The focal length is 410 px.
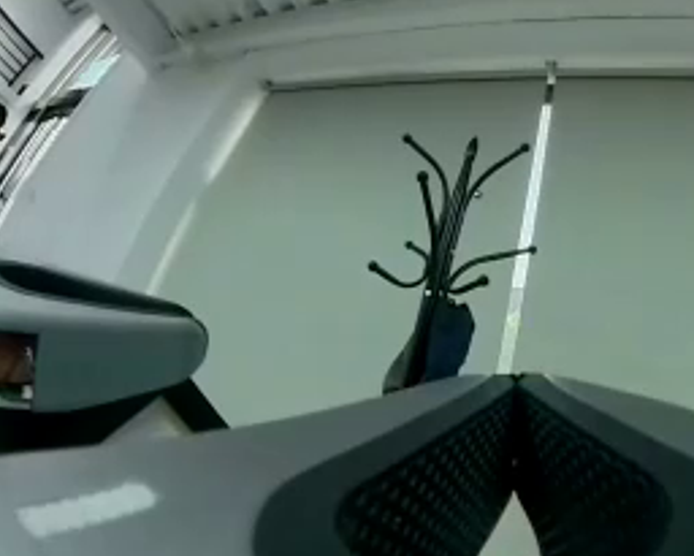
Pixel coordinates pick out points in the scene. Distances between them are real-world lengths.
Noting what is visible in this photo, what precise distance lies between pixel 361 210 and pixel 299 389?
27.66 inches

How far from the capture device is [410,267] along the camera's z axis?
1.456m

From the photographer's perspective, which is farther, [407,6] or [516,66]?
[407,6]

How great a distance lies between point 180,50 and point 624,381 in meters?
3.272

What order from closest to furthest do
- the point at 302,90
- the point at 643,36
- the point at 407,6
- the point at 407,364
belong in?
the point at 407,364 < the point at 643,36 < the point at 407,6 < the point at 302,90

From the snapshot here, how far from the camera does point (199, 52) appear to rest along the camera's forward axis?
2645 mm

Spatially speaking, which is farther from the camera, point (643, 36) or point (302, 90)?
point (302, 90)

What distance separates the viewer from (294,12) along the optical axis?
217.9 cm

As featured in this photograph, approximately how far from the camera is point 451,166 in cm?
153.8

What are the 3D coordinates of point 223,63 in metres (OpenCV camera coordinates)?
(-0.868, -1.292, 2.515)

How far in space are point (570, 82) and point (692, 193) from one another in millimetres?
741

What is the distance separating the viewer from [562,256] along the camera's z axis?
1183mm

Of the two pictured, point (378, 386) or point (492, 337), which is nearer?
point (492, 337)

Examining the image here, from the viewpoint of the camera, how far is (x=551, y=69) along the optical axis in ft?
4.704

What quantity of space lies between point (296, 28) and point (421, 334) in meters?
2.025

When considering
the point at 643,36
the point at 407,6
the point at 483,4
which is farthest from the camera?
the point at 407,6

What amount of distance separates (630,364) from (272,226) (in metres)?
1.507

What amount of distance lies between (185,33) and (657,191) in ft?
10.701

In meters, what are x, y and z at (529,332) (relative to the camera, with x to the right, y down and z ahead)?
(0.528, 0.183, 1.163)

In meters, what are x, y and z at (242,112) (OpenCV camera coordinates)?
(-0.658, -0.928, 2.404)

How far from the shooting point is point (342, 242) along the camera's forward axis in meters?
1.655

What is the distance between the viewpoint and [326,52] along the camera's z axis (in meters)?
2.075

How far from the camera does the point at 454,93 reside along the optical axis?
66.84 inches
